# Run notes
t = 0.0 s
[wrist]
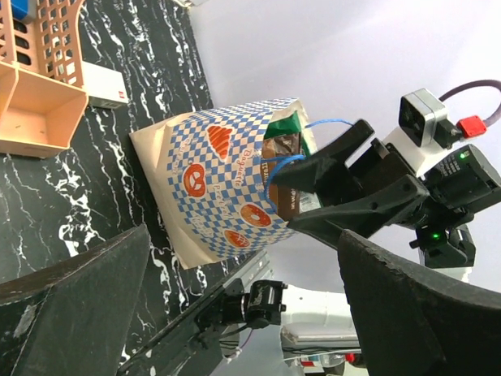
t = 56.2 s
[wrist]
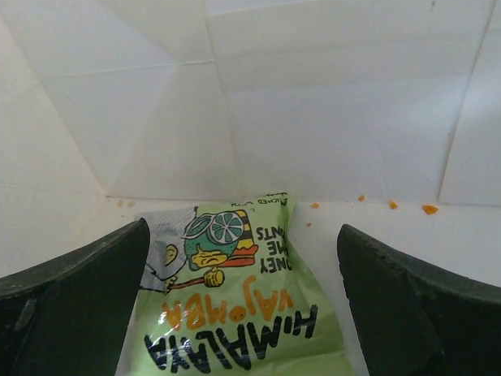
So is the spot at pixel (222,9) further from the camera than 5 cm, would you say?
Yes.
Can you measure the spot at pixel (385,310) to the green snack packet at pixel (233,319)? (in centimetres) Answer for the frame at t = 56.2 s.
6.0 cm.
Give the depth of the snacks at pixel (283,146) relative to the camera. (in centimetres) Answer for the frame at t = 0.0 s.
46.9 cm.
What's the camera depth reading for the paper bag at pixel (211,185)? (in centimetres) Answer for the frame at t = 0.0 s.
44.8 cm.
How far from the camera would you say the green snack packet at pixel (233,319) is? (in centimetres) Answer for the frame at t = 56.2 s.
13.0 cm.
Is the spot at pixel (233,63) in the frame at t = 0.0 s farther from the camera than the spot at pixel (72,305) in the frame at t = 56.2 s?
Yes.
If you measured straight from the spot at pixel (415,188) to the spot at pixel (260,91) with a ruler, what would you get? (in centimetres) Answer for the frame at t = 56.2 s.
8.3 cm.
